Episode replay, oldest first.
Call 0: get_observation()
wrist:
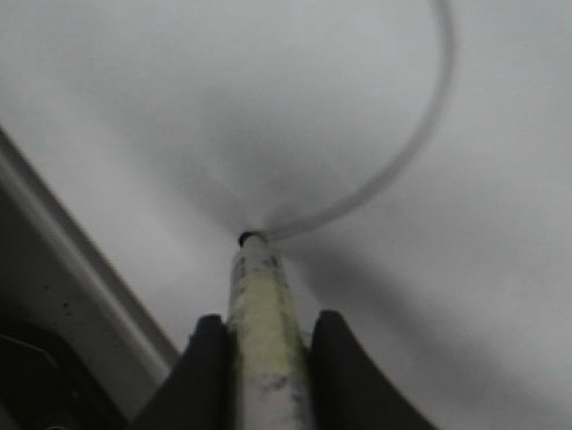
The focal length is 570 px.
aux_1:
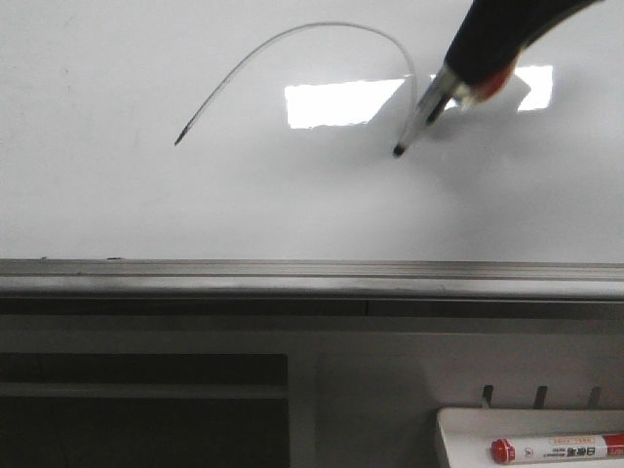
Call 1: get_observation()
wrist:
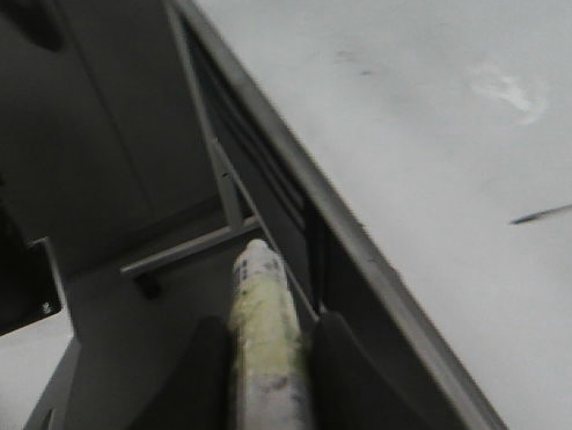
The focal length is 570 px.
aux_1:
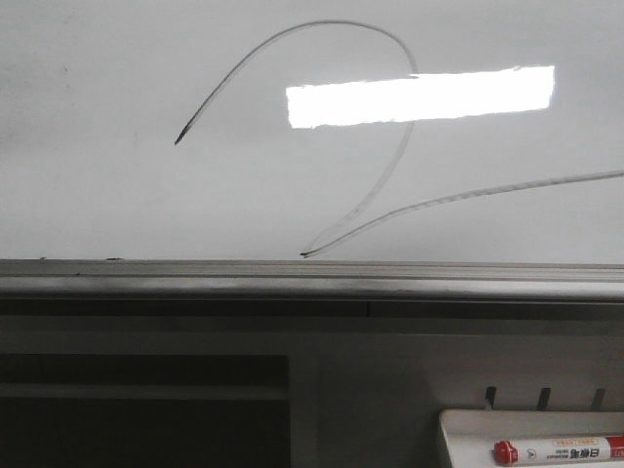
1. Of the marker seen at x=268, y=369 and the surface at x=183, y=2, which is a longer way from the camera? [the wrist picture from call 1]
the surface at x=183, y=2
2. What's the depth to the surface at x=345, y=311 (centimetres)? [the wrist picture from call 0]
16.5 centimeters
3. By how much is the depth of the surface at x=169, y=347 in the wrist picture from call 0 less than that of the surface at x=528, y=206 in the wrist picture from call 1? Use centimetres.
9.0 centimeters
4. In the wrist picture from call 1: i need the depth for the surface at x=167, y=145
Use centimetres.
109.1 centimeters
